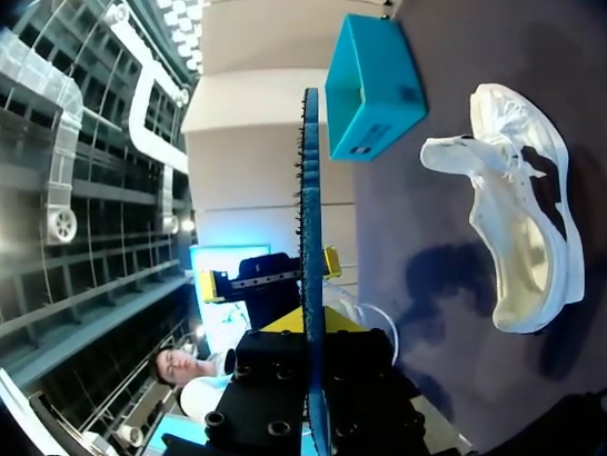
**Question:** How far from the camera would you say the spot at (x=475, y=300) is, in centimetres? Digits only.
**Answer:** 29.3

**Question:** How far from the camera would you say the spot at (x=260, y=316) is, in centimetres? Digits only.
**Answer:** 25.5

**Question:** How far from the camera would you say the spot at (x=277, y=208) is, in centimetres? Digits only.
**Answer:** 201.1

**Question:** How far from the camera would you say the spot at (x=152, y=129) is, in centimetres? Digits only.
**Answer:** 498.7

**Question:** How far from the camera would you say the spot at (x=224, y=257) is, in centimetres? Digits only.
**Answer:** 171.0

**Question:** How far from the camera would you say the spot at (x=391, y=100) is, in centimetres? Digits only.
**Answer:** 38.0

